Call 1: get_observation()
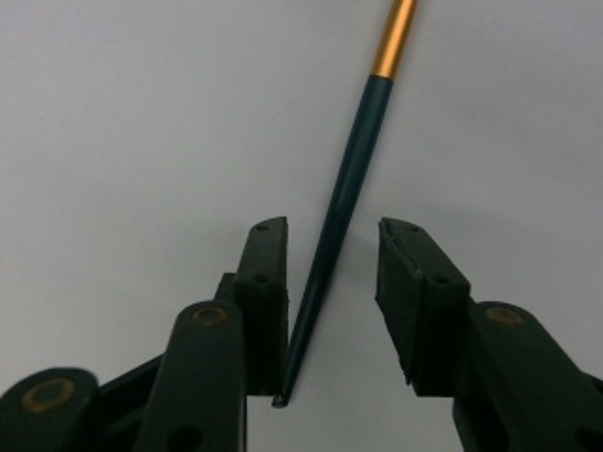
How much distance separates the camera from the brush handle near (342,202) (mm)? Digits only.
119
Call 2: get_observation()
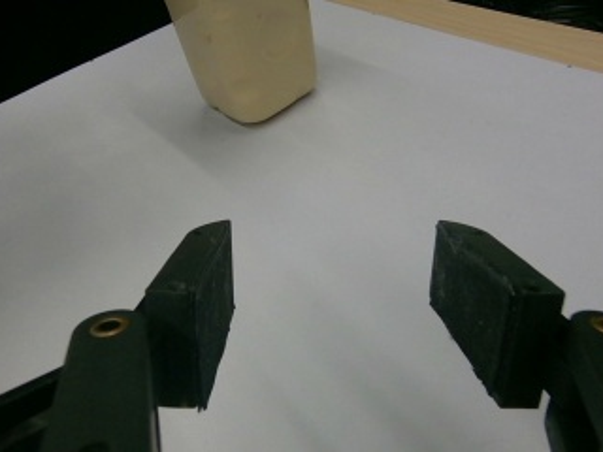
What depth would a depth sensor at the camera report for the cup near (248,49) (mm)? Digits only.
271
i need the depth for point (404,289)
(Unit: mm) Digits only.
206
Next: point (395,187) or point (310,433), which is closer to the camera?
point (310,433)
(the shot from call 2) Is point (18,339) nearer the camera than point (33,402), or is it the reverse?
point (33,402)
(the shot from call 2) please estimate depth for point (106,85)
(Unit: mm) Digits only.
409
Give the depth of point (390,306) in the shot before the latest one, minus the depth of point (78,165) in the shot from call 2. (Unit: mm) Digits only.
-237
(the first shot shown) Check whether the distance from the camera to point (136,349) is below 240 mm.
yes
